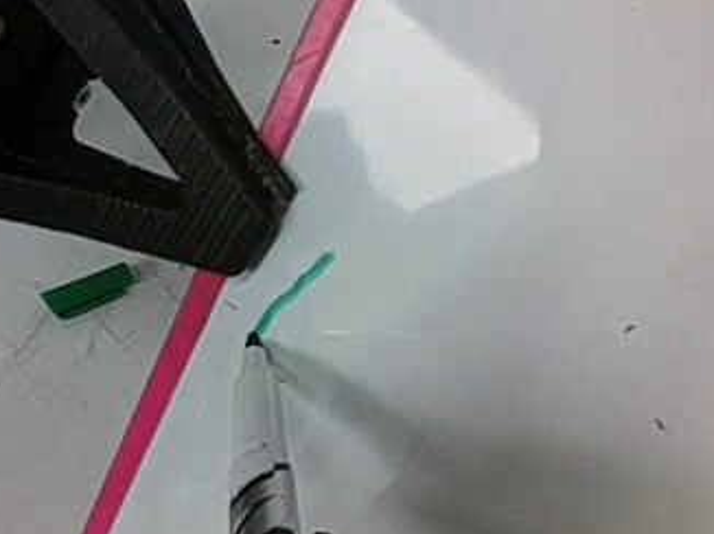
[request] Give the 3D distance separating the spot at pixel (x=636, y=239) and the spot at pixel (x=316, y=351).
[reply] 5.9 cm
[request] i need the depth for the spot at pixel (x=642, y=392)
[reply] 11.8 cm
[request] Tell me how far into the scene the spot at pixel (x=528, y=198) sits, measured from the camera.
[reply] 11.7 cm
[request] How far off is the spot at pixel (x=316, y=351) from whoever took this picture?
[reply] 13.5 cm
